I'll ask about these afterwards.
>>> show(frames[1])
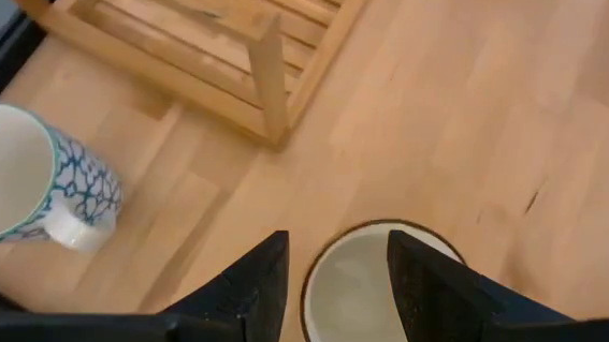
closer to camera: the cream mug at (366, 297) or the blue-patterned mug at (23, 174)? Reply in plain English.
From the camera's viewpoint, the closer of the cream mug at (366, 297) and the blue-patterned mug at (23, 174) is the blue-patterned mug.

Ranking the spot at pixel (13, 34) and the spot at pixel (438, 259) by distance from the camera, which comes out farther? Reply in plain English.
Between the spot at pixel (13, 34) and the spot at pixel (438, 259), the more distant from the lens is the spot at pixel (13, 34).

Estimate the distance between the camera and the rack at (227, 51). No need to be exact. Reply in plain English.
The z-distance from the camera to the rack at (227, 51) is 0.34m.

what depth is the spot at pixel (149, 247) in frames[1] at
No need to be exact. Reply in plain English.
The spot at pixel (149, 247) in frames[1] appears at a camera distance of 0.30m.

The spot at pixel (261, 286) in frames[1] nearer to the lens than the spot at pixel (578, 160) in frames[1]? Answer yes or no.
yes

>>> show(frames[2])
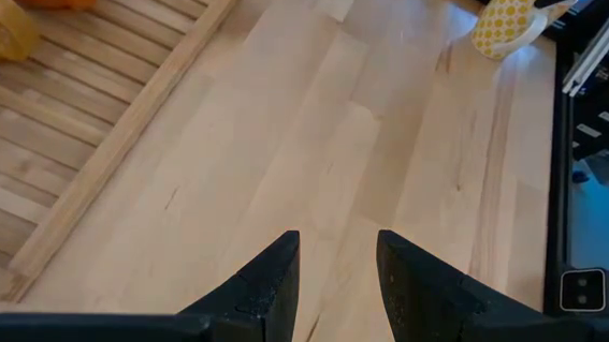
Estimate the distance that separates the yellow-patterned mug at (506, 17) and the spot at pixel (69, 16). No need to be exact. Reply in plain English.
From the yellow-patterned mug at (506, 17) to the spot at pixel (69, 16) it is 0.53m.

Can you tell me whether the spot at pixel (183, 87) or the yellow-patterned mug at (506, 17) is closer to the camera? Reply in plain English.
Looking at the spot at pixel (183, 87) and the yellow-patterned mug at (506, 17), the camera sits closer to the spot at pixel (183, 87).

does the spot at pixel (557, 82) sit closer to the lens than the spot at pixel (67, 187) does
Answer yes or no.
no

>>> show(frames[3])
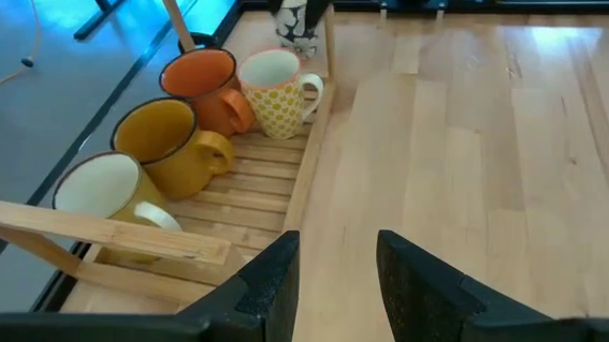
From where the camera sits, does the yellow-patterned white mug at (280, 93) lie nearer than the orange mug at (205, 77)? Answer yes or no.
yes

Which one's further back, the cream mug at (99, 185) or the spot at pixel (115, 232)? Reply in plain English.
Comparing the cream mug at (99, 185) with the spot at pixel (115, 232), the object at greater depth is the cream mug at (99, 185).

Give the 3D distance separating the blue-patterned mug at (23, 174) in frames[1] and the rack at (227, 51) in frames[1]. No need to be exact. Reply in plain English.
The actual distance between the blue-patterned mug at (23, 174) in frames[1] and the rack at (227, 51) in frames[1] is close to 0.20m.

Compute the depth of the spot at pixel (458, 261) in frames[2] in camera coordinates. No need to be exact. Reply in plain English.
The distance from the camera to the spot at pixel (458, 261) in frames[2] is 0.37m.

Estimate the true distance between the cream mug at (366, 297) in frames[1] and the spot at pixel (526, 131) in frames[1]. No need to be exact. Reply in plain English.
The Euclidean distance from the cream mug at (366, 297) in frames[1] to the spot at pixel (526, 131) in frames[1] measures 0.22m.

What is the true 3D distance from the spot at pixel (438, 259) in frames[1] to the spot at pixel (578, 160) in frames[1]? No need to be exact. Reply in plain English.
The 3D distance between the spot at pixel (438, 259) in frames[1] and the spot at pixel (578, 160) in frames[1] comes to 0.33m.

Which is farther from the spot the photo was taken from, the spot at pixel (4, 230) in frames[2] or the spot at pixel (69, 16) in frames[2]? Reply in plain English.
Between the spot at pixel (4, 230) in frames[2] and the spot at pixel (69, 16) in frames[2], the object deeper in the scene is the spot at pixel (69, 16) in frames[2].

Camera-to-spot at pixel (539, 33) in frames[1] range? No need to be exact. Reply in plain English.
Looking through the camera, the spot at pixel (539, 33) in frames[1] is about 0.35m away.

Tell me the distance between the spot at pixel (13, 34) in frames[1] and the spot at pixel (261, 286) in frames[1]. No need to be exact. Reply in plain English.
The spot at pixel (13, 34) in frames[1] and the spot at pixel (261, 286) in frames[1] sit about 0.40m from each other.

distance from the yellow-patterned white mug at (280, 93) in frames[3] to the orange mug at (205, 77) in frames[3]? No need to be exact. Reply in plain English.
The Euclidean distance from the yellow-patterned white mug at (280, 93) in frames[3] to the orange mug at (205, 77) in frames[3] measures 0.15m.

